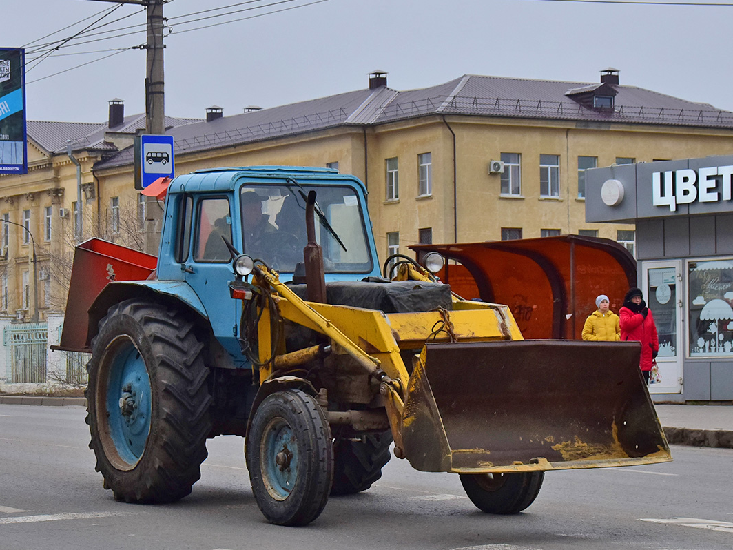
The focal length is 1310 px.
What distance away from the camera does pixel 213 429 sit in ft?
32.8

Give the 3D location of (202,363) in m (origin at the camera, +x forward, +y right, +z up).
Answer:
(9.84, -1.23, -0.67)

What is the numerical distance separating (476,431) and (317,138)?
2010 inches

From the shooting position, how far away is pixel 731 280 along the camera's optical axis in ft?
73.1

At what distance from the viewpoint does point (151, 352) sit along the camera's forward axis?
9.75 metres

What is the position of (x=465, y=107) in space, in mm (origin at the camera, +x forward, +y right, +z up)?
(55320, 4180, 7064)

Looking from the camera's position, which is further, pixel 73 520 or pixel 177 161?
pixel 177 161

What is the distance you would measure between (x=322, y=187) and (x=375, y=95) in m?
50.5

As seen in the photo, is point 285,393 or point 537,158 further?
point 537,158

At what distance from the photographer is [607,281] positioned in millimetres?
22695

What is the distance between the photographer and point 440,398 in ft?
27.2

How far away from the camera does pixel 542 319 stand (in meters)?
21.6

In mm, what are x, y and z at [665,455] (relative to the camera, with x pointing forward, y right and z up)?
(8364, 1911, -1153)

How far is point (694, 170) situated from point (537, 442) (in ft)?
49.0

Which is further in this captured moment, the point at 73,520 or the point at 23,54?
the point at 23,54

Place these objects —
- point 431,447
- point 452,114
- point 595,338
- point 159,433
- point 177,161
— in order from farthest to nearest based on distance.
1. point 177,161
2. point 452,114
3. point 595,338
4. point 159,433
5. point 431,447

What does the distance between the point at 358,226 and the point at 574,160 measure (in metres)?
48.3

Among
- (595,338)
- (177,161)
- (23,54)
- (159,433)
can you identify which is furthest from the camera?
(177,161)

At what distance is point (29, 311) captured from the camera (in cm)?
7630

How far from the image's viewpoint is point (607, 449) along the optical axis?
8514mm

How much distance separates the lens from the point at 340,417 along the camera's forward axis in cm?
864

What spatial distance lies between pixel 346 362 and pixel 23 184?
7154 centimetres

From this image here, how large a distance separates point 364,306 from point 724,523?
9.54 ft
